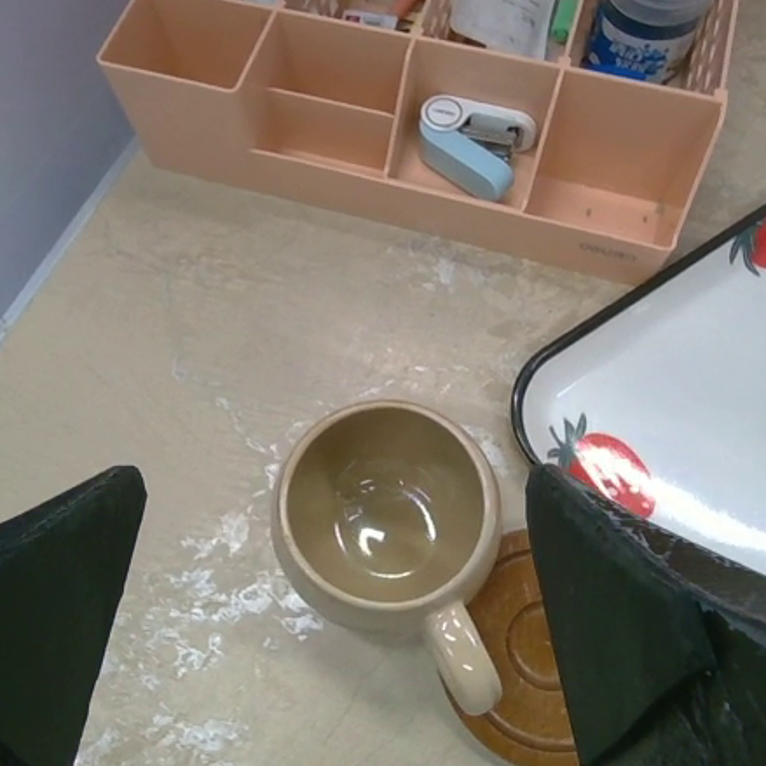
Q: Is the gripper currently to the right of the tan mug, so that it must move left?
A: Nope
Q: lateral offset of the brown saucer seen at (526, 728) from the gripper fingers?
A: Right: 7.9 cm
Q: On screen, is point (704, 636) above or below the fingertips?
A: Below
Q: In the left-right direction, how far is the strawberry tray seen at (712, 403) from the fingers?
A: Right: 19.5 cm
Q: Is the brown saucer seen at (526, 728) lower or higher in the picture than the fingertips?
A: Lower
